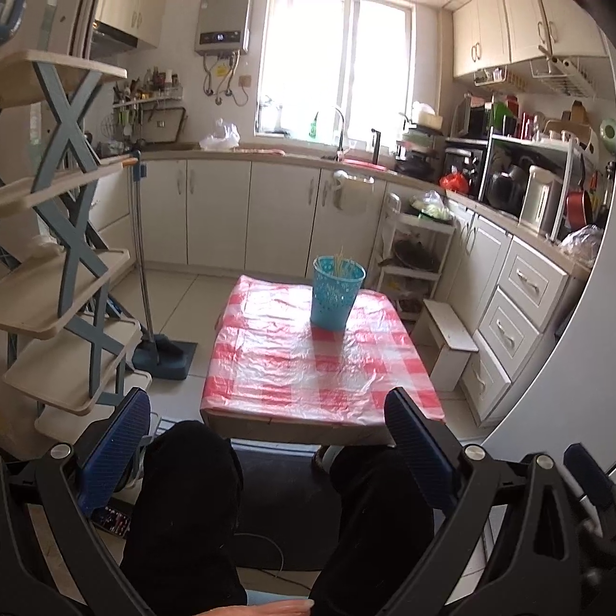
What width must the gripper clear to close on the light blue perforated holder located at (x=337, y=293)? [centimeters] Around 11.0 centimeters.
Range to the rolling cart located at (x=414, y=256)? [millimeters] Around 1422 millimeters.
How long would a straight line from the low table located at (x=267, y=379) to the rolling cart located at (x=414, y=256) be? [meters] Around 1.246 meters.
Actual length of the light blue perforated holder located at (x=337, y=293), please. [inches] Around 7.9 inches.
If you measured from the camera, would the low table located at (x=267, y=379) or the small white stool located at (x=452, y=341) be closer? The low table.
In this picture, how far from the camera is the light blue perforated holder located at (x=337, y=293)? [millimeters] Around 676 millimeters.
